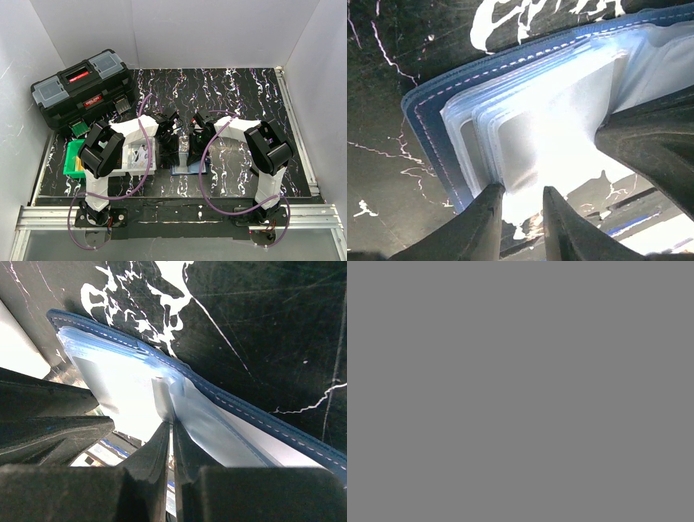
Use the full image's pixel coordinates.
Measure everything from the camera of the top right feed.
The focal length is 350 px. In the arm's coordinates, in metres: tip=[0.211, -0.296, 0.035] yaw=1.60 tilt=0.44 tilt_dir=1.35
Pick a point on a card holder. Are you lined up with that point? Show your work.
Card holder: at (430, 124)
Going straight down, the gripper lands at: (517, 183)
Gap right in the picture ≈ -0.027 m
Gap up in the picture ≈ 0.046 m
Picture right, in the arm's axes = (cos(yaw), sin(yaw)) = (cos(1.60), sin(1.60)) = (-0.029, 1.000)
Picture up, in the arm's axes = (-sin(yaw), cos(yaw)) = (-1.000, -0.029)
Move = gap right · picture right + gap up · picture up = -0.027 · (-0.029, 1.000) + 0.046 · (-1.000, -0.029) = (-0.045, -0.028) m
Goal = tip + move = (0.211, -0.296) + (-0.045, -0.028) = (0.166, -0.324) m
Distance to move = √((-0.045)² + (-0.028)²) = 0.053 m
Lined up (within 0.02 m)? 0.053 ≥ 0.02, so no
